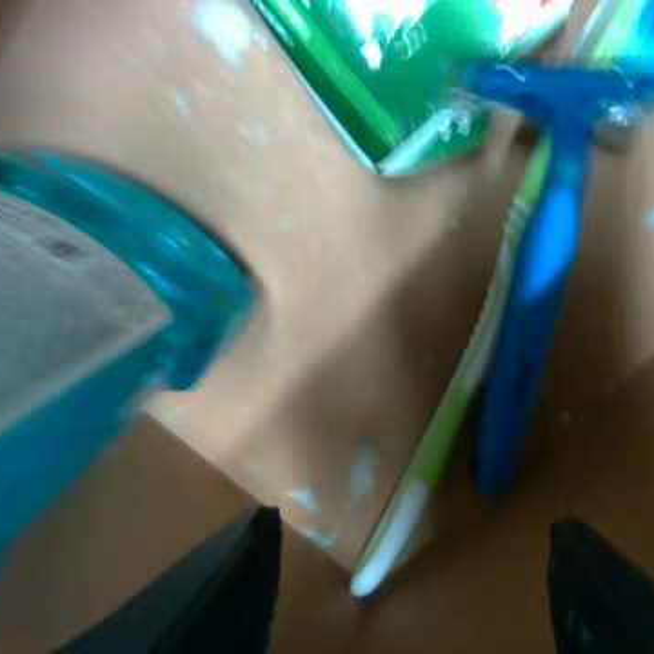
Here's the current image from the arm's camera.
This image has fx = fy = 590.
If the teal bottle near column 39, row 298 were in the middle of the frame, which direction, left or right, would the camera turn to put the green packet near column 378, row 51 there instead?
a: right
b: left
a
Which way should a virtual pan shift the view, right or left, so that the teal bottle near column 39, row 298 drifts toward the centre?
a: right
b: left
b
